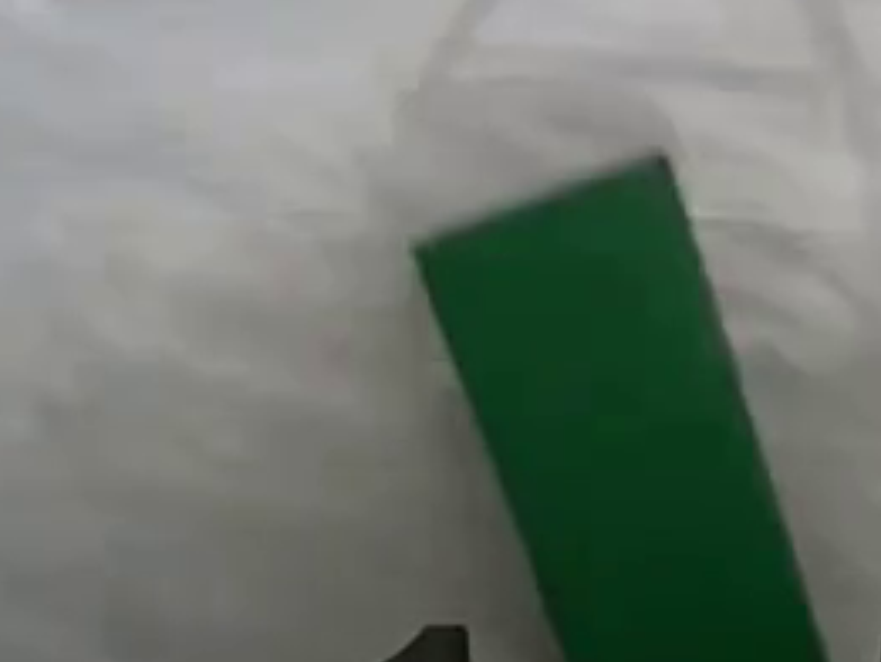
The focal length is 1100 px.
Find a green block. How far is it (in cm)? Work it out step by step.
Location: (572, 292)
Edges: (540, 587), (775, 503)
Span in pixels = √((775 − 540)² + (587 − 503)²) = 250 px
True span ≈ 2.5 cm
Depth = focal length × true span / span in pixels = 1100 × 2.5 / 250 = 11.0 cm
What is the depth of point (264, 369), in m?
0.119
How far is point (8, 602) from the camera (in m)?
0.123
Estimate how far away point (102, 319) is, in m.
0.117
